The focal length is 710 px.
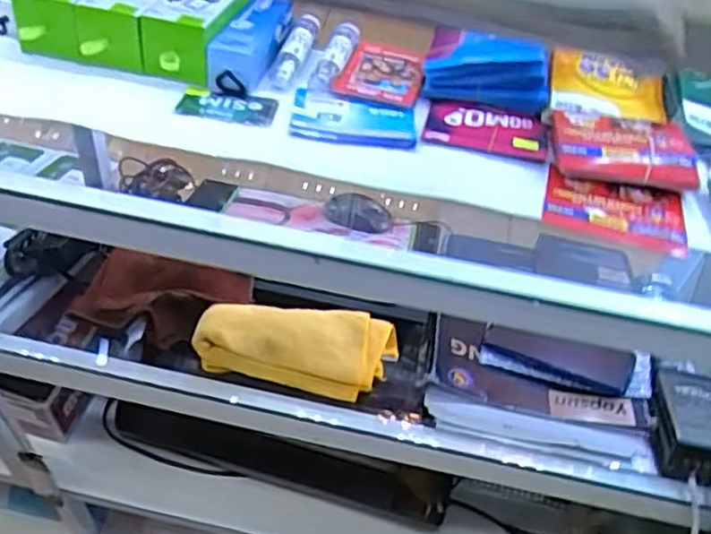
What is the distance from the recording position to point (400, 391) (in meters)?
0.861

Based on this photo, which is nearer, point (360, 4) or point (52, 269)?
point (360, 4)

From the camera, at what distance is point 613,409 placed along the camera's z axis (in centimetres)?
71.6

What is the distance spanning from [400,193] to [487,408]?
267 millimetres

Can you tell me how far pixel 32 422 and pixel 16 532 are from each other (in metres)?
0.355

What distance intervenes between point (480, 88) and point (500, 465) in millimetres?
352

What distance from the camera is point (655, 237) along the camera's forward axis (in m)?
0.549

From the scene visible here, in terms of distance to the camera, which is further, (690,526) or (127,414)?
(127,414)

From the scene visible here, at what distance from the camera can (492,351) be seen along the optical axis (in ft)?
2.494

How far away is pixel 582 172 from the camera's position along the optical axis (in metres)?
0.589

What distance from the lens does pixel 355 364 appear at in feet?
2.315

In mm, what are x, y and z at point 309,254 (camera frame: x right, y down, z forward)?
(-31, -8, 484)

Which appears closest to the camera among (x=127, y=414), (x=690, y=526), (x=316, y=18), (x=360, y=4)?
(x=360, y=4)

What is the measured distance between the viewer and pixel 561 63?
0.679 metres

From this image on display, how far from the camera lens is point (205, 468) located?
88.2cm

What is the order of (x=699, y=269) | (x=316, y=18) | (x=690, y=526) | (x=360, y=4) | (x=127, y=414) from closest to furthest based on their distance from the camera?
1. (x=360, y=4)
2. (x=699, y=269)
3. (x=690, y=526)
4. (x=316, y=18)
5. (x=127, y=414)

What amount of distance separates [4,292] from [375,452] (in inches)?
16.87

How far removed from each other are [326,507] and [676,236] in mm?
535

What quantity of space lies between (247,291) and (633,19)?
55.9cm

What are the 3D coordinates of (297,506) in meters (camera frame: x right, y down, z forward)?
(-0.071, 0.296, 0.880)

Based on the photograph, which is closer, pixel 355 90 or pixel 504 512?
pixel 355 90

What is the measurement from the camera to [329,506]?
2.865 feet

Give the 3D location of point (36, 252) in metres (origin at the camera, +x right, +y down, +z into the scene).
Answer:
(-0.347, -0.016, 0.776)
